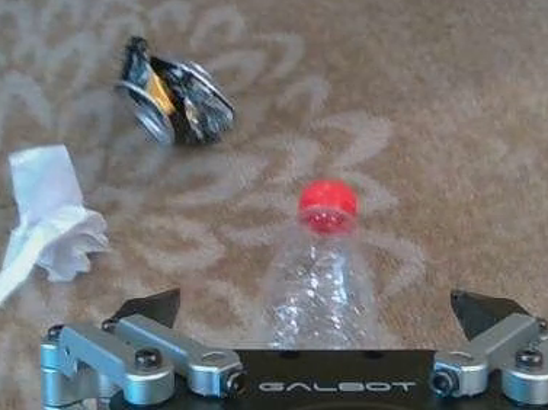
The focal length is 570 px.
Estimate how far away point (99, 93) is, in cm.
40.0
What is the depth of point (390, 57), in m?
0.427
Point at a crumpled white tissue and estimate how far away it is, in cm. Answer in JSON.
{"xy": [47, 226], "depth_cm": 29.8}
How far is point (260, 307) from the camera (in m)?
0.317
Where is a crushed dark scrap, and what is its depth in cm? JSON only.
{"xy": [176, 98], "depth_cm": 33.9}
